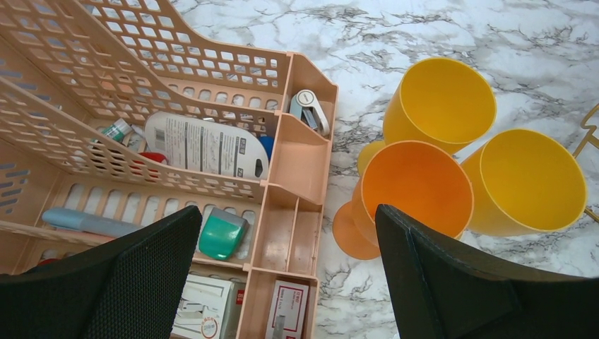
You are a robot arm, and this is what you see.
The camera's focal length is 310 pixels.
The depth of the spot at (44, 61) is 29.8 cm.
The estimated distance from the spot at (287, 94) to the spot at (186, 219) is 25.7 cm.
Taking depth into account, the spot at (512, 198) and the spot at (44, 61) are 46.9 cm apart.
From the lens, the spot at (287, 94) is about 35.8 cm away.
